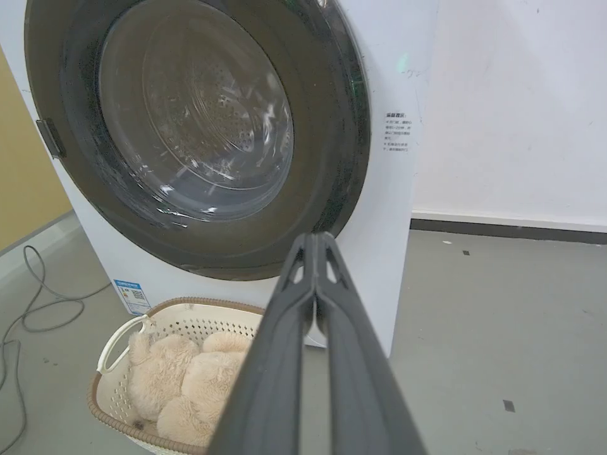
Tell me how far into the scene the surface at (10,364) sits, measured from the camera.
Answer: 678 millimetres
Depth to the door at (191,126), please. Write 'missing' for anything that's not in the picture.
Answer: 491 millimetres
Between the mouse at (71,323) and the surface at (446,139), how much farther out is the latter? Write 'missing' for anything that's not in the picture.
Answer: missing
